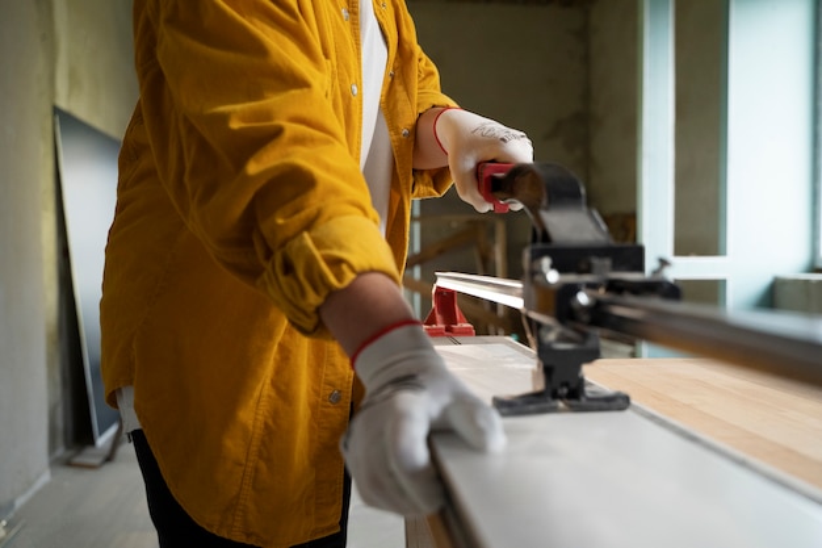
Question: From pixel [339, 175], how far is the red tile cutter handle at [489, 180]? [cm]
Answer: I'd say 36.2 cm.

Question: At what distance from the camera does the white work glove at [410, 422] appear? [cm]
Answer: The camera is 74.1 cm from the white work glove at [410, 422].

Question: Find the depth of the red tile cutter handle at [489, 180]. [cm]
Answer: Roughly 115.8 cm.

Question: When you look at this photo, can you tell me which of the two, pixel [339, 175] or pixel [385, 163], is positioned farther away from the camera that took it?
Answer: The more distant is pixel [385, 163].

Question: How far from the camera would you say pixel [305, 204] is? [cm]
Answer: Estimated at 81.1 cm.

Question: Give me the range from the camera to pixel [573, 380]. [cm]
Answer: Close to 98.9 cm.

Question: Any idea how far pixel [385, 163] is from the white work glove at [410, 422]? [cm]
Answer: Straight line: 65.1 cm.

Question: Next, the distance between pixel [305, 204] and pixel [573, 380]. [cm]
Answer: That's roughly 37.9 cm.

